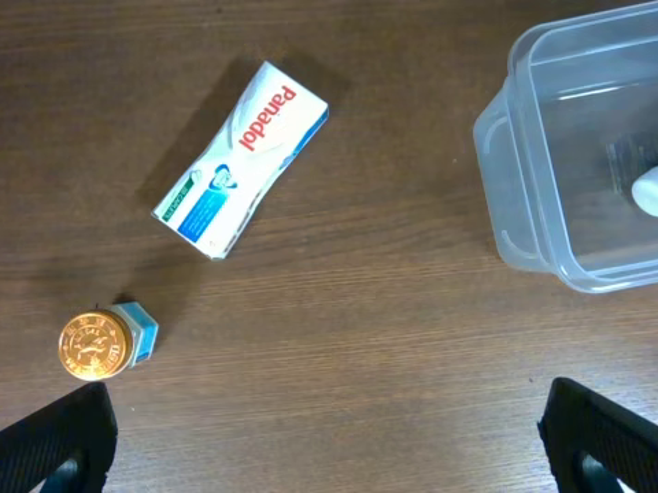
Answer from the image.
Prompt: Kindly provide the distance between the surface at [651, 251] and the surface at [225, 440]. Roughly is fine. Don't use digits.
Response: thirteen inches

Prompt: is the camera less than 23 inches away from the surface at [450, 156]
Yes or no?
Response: yes

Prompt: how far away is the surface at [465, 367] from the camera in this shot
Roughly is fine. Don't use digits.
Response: twelve inches

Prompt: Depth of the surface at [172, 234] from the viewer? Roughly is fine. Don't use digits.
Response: twelve inches

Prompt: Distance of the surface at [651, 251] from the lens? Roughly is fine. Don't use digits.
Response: twelve inches

